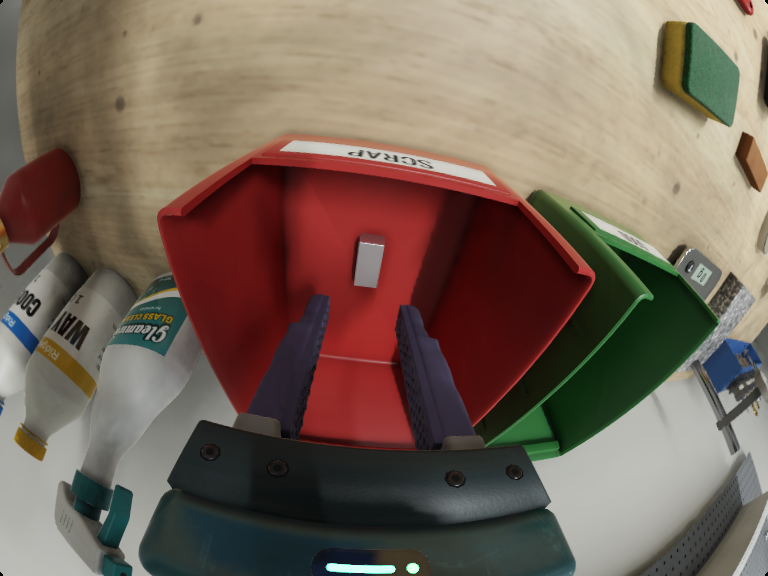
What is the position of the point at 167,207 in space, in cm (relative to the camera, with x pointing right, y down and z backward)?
(-6.5, -2.4, -6.7)

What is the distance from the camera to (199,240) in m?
0.094

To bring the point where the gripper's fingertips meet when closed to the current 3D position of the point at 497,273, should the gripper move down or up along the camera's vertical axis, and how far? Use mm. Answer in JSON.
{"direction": "up", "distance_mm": 23}

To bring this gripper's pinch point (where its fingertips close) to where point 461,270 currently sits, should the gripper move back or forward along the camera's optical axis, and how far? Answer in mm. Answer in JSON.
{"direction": "forward", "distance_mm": 44}

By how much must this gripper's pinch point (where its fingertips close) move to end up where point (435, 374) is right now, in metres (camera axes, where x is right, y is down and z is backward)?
(0.031, 0.018, 0.063)

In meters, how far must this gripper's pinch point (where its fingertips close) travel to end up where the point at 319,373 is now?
0.155

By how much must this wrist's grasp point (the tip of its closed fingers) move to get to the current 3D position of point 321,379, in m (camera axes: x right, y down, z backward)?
(-0.053, 0.081, -0.118)

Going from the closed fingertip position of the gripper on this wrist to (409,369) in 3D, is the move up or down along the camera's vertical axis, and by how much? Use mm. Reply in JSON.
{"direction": "down", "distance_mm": 19}

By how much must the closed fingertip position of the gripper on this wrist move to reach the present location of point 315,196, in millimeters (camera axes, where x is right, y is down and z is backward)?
(-36, -79, -23)

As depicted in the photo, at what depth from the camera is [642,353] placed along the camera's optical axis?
0.184m

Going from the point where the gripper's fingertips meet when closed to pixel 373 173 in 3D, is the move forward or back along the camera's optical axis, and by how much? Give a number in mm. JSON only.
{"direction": "back", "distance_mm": 50}

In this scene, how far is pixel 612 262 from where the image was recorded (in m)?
0.109

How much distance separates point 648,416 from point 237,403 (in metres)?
0.702

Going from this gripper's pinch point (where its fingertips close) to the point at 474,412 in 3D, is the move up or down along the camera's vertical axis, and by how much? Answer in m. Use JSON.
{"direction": "down", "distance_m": 0.061}

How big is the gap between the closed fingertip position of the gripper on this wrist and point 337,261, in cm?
7.4

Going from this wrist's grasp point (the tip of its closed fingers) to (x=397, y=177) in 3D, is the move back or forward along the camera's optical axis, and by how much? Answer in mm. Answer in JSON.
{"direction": "back", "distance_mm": 48}

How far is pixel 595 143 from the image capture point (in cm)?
15.7

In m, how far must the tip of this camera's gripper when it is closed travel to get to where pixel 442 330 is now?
0.096

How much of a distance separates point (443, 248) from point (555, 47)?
0.175 meters

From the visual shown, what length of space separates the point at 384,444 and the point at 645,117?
371mm
